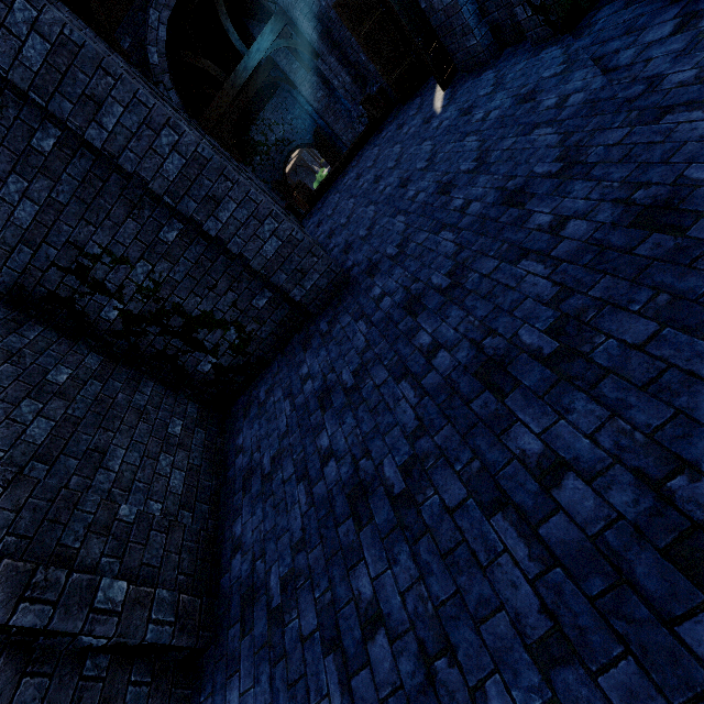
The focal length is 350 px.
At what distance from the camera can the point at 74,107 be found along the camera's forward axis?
3857 mm

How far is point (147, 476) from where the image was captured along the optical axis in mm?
4230

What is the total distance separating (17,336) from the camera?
443cm

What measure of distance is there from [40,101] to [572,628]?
6.28 meters

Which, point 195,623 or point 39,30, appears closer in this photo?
point 195,623

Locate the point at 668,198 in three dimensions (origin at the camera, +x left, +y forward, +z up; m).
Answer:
(-2.16, 2.41, 1.05)

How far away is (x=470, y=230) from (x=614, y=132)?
1.42 meters

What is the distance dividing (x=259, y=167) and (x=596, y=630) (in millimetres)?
23151

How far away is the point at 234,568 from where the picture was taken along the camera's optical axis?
12.0 feet

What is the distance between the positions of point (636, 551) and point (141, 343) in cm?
610

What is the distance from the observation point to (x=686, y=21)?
3289 millimetres

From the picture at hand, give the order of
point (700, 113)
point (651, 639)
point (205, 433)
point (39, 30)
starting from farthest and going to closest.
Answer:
point (205, 433) → point (39, 30) → point (700, 113) → point (651, 639)

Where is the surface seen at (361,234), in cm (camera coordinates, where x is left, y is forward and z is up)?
(-17, 638, 212)

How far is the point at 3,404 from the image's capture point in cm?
367

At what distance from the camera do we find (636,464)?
175 cm

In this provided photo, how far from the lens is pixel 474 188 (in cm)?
436

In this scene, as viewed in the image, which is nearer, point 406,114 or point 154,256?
point 154,256

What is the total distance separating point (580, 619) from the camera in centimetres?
159

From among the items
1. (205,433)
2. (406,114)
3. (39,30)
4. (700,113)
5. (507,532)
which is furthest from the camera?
(406,114)

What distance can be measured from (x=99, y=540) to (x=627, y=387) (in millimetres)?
4455

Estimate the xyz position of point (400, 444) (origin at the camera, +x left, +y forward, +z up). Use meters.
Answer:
(-0.41, 2.94, -0.78)

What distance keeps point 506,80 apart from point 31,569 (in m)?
8.14

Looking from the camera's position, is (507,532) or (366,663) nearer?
(507,532)
